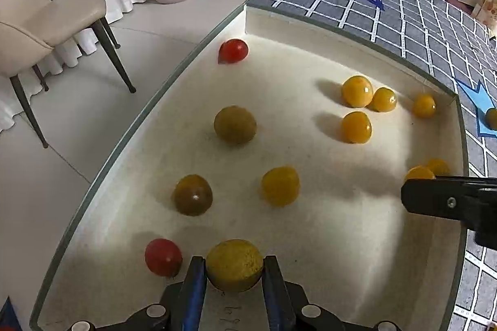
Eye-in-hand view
To grasp the red tomato @ (162,255), what opening width is needed?
approx. 2.0 centimetres

Compare the red tomato @ (162,255) with the yellow cherry tomato @ (425,104): which one is closer to the camera?
the red tomato

